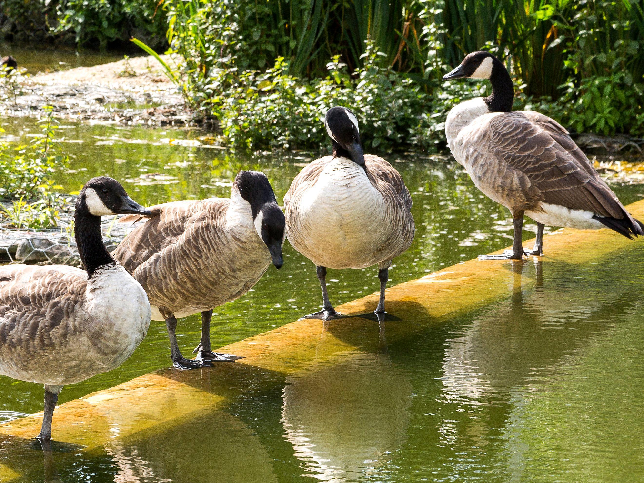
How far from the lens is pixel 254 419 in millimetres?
4723

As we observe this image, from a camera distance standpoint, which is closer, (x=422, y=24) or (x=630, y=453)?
(x=630, y=453)

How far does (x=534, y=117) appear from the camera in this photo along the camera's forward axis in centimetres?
720

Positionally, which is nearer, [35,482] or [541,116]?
[35,482]

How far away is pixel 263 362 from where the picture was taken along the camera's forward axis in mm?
5383

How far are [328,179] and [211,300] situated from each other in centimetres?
70

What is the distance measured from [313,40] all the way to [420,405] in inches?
298

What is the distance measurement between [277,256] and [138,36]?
13.1m

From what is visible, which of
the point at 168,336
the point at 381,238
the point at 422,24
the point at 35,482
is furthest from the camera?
the point at 422,24

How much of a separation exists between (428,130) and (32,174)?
139 inches

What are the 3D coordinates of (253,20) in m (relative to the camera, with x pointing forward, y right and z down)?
(12.29, -0.62, -2.02)

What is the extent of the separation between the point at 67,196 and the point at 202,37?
350 cm

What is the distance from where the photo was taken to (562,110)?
38.2 feet

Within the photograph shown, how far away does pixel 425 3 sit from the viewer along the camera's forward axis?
11.5 m

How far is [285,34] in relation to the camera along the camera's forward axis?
12.3 meters

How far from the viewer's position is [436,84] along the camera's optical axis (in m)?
11.7

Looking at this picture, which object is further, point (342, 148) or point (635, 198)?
point (635, 198)

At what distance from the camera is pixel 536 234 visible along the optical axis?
25.0 feet

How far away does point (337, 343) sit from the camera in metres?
5.60

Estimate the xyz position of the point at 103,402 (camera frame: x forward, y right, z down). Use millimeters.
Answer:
(4924, -799, 590)

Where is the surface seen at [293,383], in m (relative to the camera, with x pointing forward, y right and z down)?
(5.13, -0.11, 0.54)

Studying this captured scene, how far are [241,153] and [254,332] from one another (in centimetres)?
496

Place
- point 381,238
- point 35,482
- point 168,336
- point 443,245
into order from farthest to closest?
1. point 443,245
2. point 168,336
3. point 381,238
4. point 35,482
